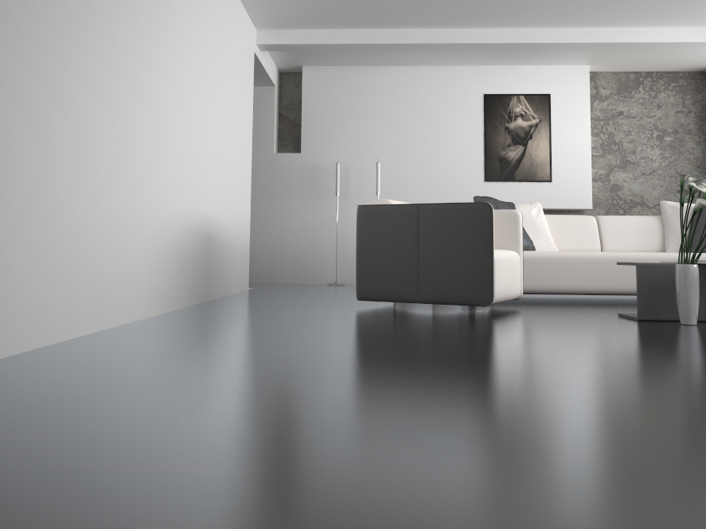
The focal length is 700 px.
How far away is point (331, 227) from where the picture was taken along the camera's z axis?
792 cm

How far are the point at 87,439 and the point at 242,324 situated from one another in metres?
2.11

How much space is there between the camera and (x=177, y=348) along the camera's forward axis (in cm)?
256

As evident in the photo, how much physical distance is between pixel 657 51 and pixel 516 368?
6229mm

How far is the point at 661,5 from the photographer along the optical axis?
19.2ft

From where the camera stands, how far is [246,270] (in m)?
6.40

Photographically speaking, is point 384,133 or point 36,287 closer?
point 36,287

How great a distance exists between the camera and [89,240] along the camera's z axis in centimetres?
289

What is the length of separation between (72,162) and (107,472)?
6.08 feet

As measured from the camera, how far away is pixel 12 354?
7.61ft

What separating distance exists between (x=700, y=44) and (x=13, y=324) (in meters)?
6.51

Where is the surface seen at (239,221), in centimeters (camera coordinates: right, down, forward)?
(-98, -37, 605)

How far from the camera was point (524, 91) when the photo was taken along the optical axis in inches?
308

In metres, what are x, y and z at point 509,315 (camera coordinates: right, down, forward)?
(0.91, 0.29, 4.15)

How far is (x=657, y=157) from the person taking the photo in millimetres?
8053

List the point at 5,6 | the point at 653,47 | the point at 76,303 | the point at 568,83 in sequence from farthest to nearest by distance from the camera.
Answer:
the point at 568,83
the point at 653,47
the point at 76,303
the point at 5,6

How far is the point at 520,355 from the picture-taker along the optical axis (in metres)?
2.49

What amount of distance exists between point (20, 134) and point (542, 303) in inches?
154

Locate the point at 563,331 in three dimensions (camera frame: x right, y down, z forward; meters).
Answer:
(0.98, 0.30, 3.32)

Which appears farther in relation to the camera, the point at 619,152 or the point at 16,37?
the point at 619,152

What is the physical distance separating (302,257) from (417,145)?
5.94 feet

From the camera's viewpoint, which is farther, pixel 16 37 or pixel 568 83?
pixel 568 83

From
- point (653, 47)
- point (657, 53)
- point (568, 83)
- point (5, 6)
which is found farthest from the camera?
point (568, 83)
